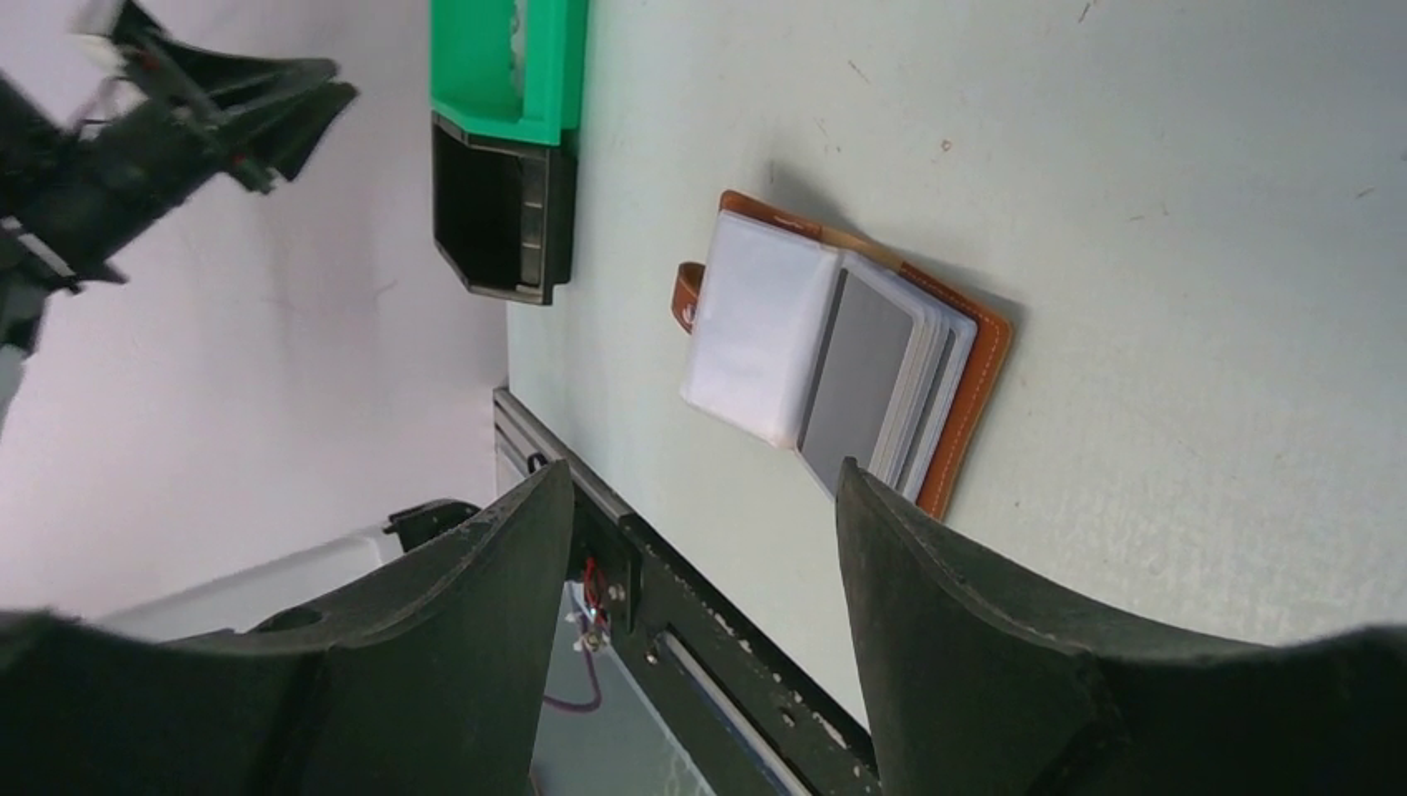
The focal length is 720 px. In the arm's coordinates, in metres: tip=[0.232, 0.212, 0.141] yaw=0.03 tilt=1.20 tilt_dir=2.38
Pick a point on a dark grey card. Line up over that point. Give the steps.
Dark grey card: pixel (871, 327)
Going straight down, the gripper lands at: (1087, 420)
Offset right in the image: about -0.076 m
Offset up in the image: about 0.023 m
Image right, in the arm's axes = (cos(yaw), sin(yaw)) = (cos(0.03), sin(0.03)) = (1.000, 0.030)
Image up, in the arm's axes = (-sin(yaw), cos(yaw)) = (-0.030, 1.000)
Move = offset right * image right + offset up * image up = -0.076 * (1.000, 0.030) + 0.023 * (-0.030, 1.000) = (-0.077, 0.021) m
Target = tip + move = (0.232, 0.212) + (-0.077, 0.021) = (0.155, 0.233) m
Distance to move = sqrt((-0.077)^2 + 0.021^2) = 0.080 m
Lined up before the move (within 0.02 m)? 0.080 >= 0.02, so no
